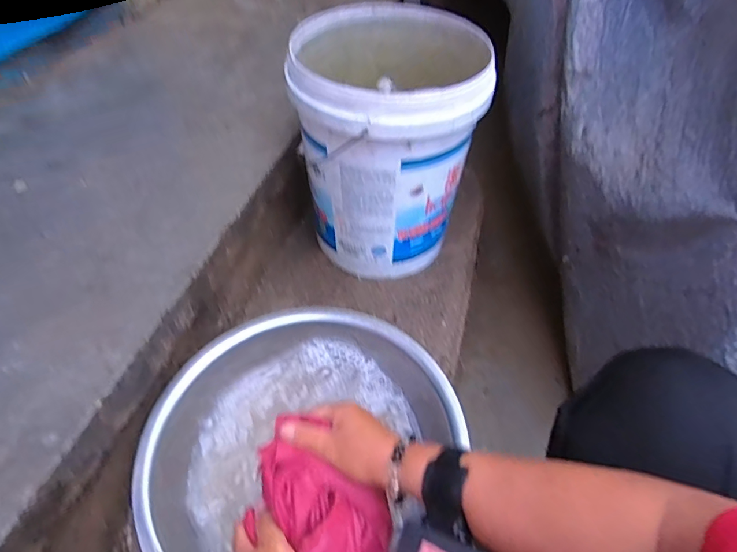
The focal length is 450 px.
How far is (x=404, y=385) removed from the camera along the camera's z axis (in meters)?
0.655

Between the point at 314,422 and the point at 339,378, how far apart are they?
21.2cm

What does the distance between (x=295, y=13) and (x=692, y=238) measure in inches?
39.92

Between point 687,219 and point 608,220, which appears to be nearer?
point 687,219

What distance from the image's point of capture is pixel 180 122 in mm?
805

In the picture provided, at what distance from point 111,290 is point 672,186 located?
711 mm

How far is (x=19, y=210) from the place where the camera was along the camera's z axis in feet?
2.087

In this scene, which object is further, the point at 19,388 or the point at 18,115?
the point at 18,115

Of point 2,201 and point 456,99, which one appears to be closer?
point 456,99

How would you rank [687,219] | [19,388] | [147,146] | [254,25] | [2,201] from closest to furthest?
[19,388], [687,219], [2,201], [147,146], [254,25]

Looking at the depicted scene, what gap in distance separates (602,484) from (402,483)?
0.522ft

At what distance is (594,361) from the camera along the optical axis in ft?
2.519

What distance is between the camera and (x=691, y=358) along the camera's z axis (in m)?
0.390

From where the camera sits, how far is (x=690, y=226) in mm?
542

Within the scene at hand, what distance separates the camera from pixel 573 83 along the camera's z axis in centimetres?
72.0

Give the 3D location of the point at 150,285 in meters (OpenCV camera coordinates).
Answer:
(-0.274, 0.012, 0.562)

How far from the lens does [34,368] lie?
1.601 feet

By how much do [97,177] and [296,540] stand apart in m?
0.602

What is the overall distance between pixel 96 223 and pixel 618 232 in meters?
0.754

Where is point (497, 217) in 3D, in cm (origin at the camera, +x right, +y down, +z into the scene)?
(32.4, -14.7, 113.2)

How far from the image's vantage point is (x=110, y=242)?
0.606 m

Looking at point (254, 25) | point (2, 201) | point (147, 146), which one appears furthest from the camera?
point (254, 25)

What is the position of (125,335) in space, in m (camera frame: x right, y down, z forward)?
(-0.280, 0.069, 0.516)
